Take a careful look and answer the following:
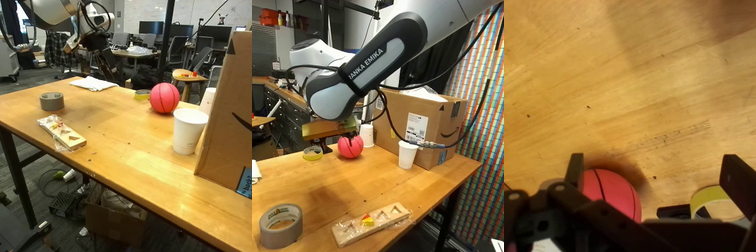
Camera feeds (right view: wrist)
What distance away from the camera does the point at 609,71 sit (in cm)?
27.3

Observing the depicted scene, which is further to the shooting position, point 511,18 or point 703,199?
point 703,199

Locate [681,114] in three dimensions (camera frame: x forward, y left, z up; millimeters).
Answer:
(291, -56, 13)

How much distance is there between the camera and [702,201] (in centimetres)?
34.6

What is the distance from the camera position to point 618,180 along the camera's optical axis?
13.15 inches

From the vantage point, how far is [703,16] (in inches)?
8.86

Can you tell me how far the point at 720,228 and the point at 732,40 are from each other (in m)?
0.186

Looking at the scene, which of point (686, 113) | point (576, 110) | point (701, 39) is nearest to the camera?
point (701, 39)

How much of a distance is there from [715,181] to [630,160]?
0.375 feet

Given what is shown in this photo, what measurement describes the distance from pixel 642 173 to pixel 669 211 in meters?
0.082

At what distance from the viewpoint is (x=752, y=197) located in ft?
0.440

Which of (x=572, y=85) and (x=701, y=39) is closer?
(x=701, y=39)

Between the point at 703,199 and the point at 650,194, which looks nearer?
the point at 703,199

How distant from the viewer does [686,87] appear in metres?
0.270

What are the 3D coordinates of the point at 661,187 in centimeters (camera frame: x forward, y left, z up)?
(37.8, -4.5, -8.9)

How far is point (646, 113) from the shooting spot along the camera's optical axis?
0.981 feet

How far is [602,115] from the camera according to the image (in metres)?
0.313

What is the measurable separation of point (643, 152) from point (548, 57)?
0.166m

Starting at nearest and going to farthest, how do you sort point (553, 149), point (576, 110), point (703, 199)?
1. point (576, 110)
2. point (703, 199)
3. point (553, 149)

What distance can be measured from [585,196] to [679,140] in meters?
0.224

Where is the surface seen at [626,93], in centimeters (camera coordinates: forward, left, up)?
(28.7, 0.4, 3.6)

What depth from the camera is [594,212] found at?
9.0 centimetres

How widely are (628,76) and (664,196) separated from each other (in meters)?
0.205
